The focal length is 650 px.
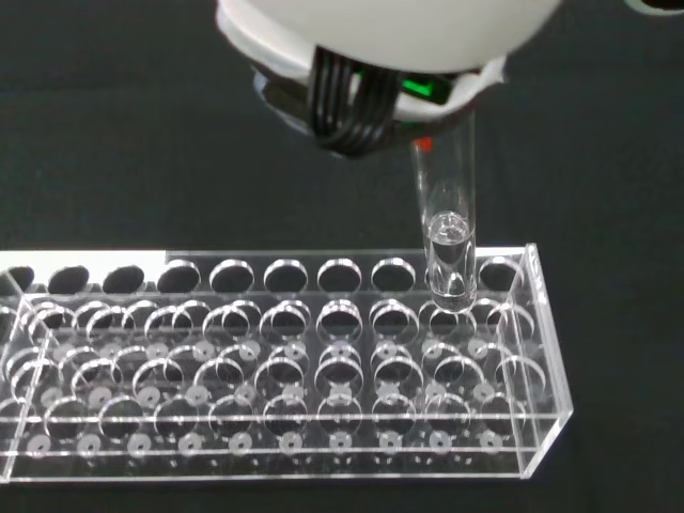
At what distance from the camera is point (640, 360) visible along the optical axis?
13.54 inches

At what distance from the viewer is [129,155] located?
16.99 inches

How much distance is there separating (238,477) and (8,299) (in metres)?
0.133

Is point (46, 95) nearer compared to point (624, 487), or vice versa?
point (624, 487)

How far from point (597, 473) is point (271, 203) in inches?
9.23

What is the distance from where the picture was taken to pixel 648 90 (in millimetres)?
473

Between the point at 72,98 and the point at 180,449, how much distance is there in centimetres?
28.1

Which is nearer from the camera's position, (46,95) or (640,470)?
(640,470)

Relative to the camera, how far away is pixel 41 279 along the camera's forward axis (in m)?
0.303

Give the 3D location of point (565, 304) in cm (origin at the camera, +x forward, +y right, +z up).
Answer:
(36.4, 12.2, -2.6)

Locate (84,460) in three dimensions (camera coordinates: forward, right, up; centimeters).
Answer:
(30.8, -12.2, -9.5)

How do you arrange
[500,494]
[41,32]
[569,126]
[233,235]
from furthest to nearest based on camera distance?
[41,32] → [569,126] → [233,235] → [500,494]

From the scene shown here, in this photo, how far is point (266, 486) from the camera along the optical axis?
304 millimetres

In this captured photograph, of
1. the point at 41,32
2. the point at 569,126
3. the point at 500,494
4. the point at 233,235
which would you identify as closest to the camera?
the point at 500,494

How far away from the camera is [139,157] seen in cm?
43.0

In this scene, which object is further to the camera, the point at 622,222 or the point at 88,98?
the point at 88,98

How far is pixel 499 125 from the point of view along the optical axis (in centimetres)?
45.1

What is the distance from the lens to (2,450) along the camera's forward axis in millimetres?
300

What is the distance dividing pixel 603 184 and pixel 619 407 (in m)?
0.154

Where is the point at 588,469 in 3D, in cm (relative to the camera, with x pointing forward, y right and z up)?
(31.0, 11.4, -10.0)

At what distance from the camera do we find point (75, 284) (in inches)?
12.50

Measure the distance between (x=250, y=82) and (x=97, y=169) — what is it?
4.96 inches

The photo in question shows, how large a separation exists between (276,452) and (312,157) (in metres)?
0.202
